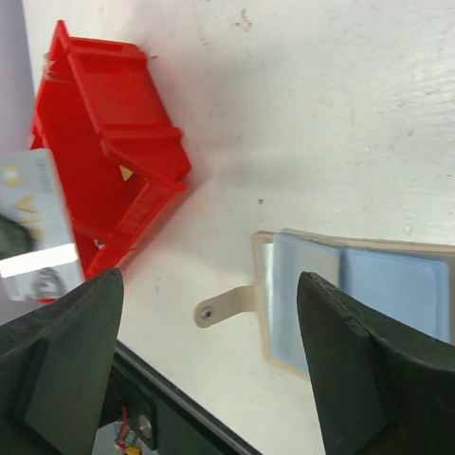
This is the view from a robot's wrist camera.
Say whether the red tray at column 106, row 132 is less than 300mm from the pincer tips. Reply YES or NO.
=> YES
